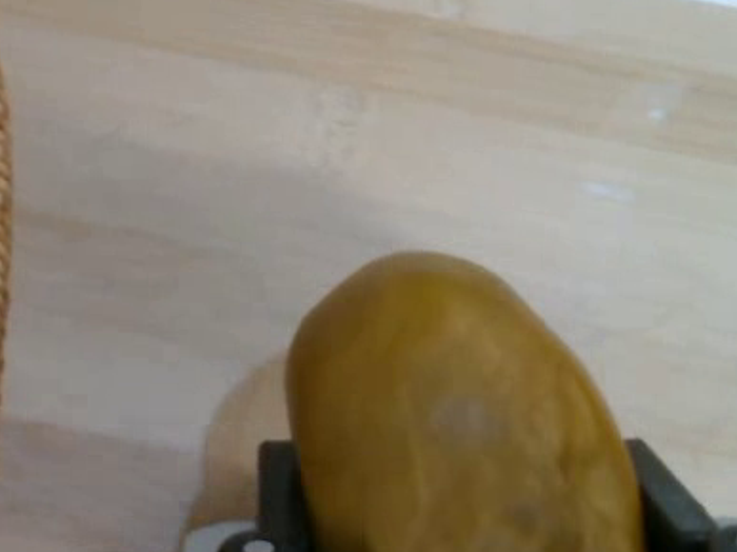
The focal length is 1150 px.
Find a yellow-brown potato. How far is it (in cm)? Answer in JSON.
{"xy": [471, 488], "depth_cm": 14.9}
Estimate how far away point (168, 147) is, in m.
0.276
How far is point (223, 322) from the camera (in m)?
0.260
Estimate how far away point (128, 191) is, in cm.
27.1
